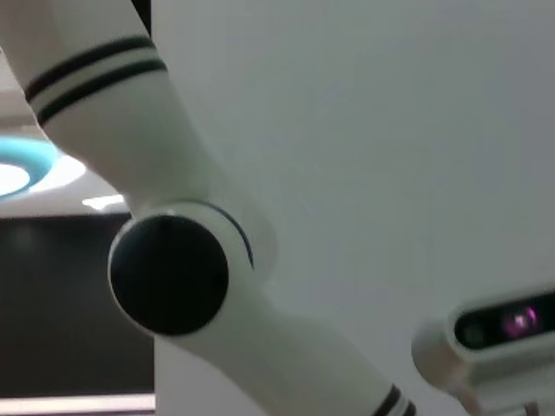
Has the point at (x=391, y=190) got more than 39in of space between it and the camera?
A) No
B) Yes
A) No
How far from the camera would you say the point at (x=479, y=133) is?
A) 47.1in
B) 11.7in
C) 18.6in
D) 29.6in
D) 29.6in
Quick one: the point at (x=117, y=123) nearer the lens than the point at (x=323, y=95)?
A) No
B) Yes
B) Yes
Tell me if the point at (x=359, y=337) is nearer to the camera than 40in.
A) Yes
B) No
A) Yes
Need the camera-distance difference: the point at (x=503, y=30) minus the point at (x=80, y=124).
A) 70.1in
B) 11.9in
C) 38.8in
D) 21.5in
B) 11.9in
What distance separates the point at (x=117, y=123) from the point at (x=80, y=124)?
0.7in.
